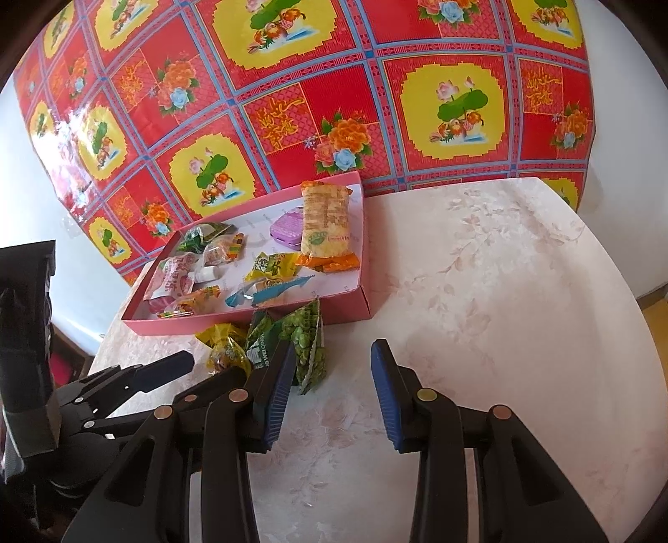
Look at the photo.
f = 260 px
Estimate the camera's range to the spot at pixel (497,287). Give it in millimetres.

Looks like 151 mm.

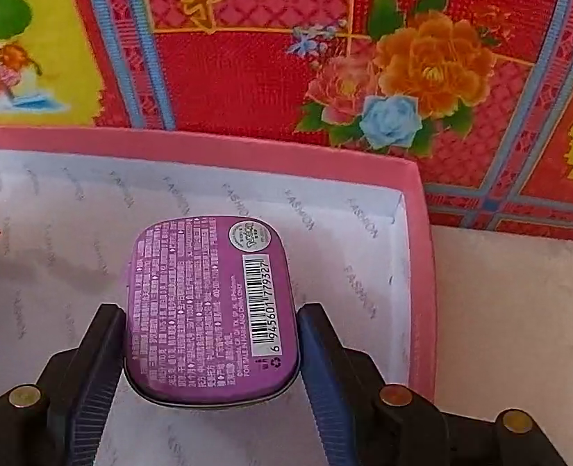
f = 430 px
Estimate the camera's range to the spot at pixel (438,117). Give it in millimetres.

Looks like 143 mm.

